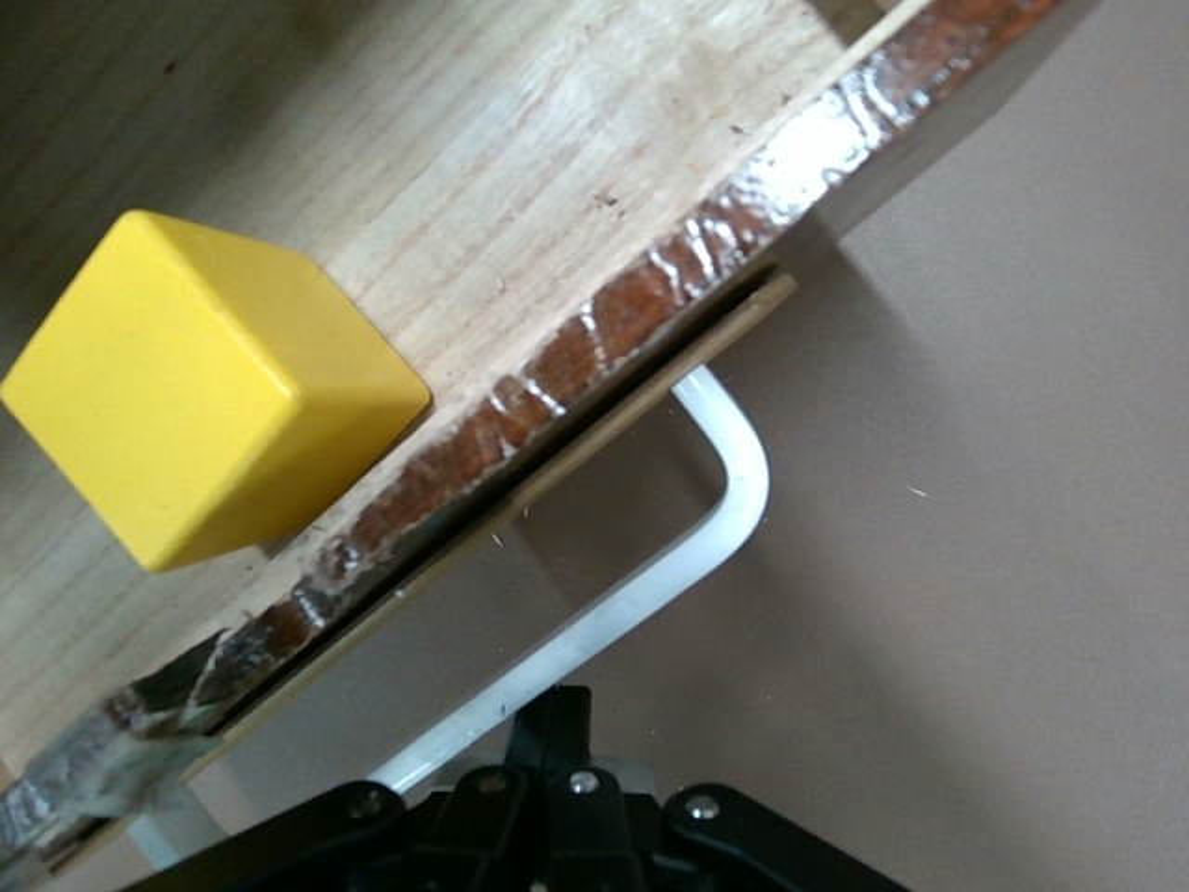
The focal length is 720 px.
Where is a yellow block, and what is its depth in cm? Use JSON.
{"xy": [205, 381], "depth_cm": 12.4}
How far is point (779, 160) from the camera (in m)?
0.092
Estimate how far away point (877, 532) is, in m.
0.267
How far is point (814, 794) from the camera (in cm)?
28.0
